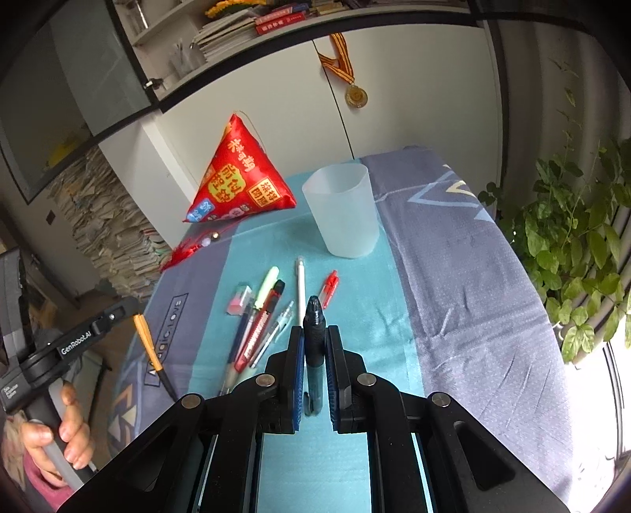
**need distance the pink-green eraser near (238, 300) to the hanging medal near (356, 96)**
58.6 cm

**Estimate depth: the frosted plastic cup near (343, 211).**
24.5 cm

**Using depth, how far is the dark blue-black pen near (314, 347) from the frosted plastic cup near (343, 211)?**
16.7 cm

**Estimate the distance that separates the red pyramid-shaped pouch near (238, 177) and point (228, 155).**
4.5 cm

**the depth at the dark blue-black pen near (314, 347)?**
11.3 cm

